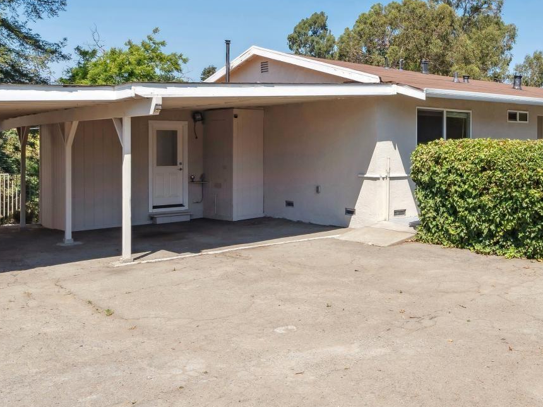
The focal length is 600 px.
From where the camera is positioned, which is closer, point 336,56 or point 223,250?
point 223,250

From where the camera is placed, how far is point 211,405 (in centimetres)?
451

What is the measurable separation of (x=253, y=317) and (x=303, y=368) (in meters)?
1.64

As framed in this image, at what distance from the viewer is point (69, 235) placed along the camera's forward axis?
11958mm

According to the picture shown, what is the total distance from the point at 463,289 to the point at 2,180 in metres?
14.3

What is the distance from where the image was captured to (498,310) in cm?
626

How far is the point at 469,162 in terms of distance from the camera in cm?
920

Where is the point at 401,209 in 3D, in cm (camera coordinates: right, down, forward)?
(271, 12, 1200)

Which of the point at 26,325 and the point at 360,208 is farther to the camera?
the point at 360,208

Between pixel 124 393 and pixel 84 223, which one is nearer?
pixel 124 393

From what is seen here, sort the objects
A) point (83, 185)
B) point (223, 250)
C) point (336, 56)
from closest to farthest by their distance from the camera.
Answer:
point (223, 250), point (83, 185), point (336, 56)

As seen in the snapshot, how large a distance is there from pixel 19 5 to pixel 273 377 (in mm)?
20546

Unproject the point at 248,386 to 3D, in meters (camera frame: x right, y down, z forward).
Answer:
(-0.12, 1.36, 4.80)

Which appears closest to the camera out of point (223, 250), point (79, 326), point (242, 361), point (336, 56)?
point (242, 361)

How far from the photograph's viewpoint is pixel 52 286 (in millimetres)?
8656

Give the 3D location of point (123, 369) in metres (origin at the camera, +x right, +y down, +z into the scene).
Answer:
(-1.12, 1.32, 5.37)

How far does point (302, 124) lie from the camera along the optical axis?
13.2 meters

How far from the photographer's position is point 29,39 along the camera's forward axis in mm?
22132

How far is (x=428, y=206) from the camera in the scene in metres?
10.2

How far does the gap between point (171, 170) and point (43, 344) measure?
336 inches

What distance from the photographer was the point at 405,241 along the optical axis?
1043cm

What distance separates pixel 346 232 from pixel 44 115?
20.4 ft

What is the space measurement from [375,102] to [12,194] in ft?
37.1
